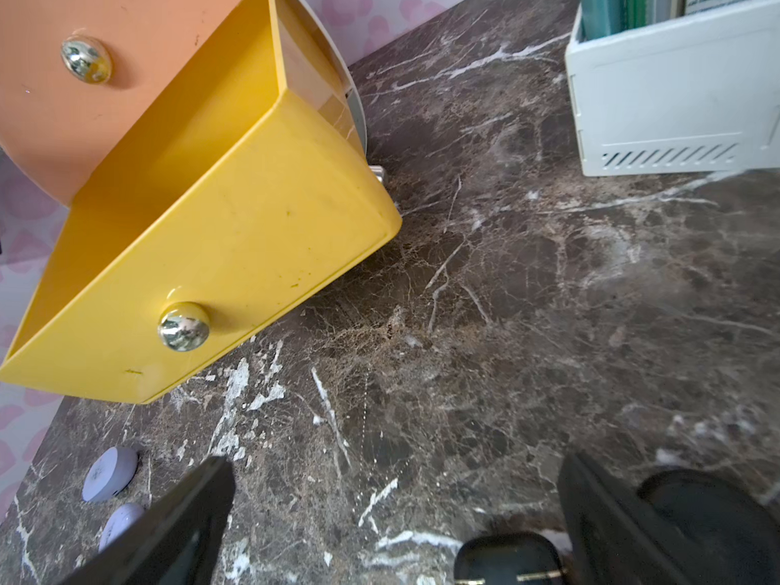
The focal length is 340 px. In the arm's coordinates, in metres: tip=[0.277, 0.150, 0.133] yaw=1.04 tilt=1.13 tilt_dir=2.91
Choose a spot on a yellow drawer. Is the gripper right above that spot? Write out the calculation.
Yellow drawer: pixel (234, 205)
Spot straight below the gripper: (514, 498)
Error right in the image ≈ -0.049 m
Error up in the image ≈ 0.087 m
Image right, in the arm's axes = (cos(yaw), sin(yaw)) = (cos(1.04), sin(1.04)) = (0.506, 0.862)
Image up, in the arm's axes = (-sin(yaw), cos(yaw)) = (-0.862, 0.506)
Move = error right * image right + error up * image up = -0.049 * (0.506, 0.862) + 0.087 * (-0.862, 0.506) = (-0.100, 0.002) m
Target = tip + move = (0.277, 0.150) + (-0.100, 0.002) = (0.177, 0.152) m
Distance to move = sqrt((-0.100)^2 + 0.002^2) = 0.100 m
Lined up (within 0.02 m)? 0.100 >= 0.02, so no
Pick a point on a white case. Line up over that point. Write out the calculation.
White case: pixel (748, 84)
Spot straight below the gripper: (514, 498)
Error right in the image ≈ 0.145 m
Error up in the image ≈ 0.141 m
Image right, in the arm's axes = (cos(yaw), sin(yaw)) = (cos(1.04), sin(1.04)) = (0.506, 0.862)
Image up, in the arm's axes = (-sin(yaw), cos(yaw)) = (-0.862, 0.506)
Move = error right * image right + error up * image up = 0.145 * (0.506, 0.862) + 0.141 * (-0.862, 0.506) = (-0.048, 0.196) m
Target = tip + move = (0.277, 0.150) + (-0.048, 0.196) = (0.229, 0.346) m
Distance to move = sqrt((-0.048)^2 + 0.196^2) = 0.202 m
Lined up already (within 0.02 m)? 0.202 >= 0.02, so no
